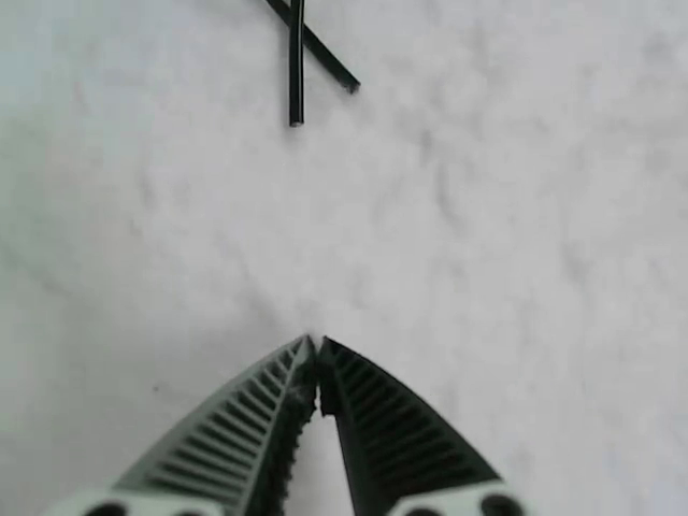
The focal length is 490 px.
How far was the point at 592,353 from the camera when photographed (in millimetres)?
146

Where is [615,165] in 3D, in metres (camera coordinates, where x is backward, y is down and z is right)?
(-0.151, -0.027, 0.086)

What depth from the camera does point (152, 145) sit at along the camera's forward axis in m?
0.156

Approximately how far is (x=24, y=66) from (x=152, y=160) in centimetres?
5.4

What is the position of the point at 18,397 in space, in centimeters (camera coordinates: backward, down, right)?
(-15.1, 4.4, -9.8)

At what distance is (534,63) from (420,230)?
6.4 centimetres

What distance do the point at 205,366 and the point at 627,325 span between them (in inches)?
5.04

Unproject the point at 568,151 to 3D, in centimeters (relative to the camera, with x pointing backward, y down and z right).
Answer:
(-15.0, -3.2, 7.1)

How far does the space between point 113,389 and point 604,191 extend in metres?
0.163

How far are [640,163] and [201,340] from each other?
5.74 inches

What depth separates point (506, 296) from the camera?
14.9 cm

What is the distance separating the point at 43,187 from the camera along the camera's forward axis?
0.511ft

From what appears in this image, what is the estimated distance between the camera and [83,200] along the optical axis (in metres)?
0.155

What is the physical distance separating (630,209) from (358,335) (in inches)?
3.61

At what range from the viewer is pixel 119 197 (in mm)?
155

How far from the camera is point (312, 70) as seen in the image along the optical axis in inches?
6.12

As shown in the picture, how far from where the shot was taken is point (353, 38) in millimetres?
153

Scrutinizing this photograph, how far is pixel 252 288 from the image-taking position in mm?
152
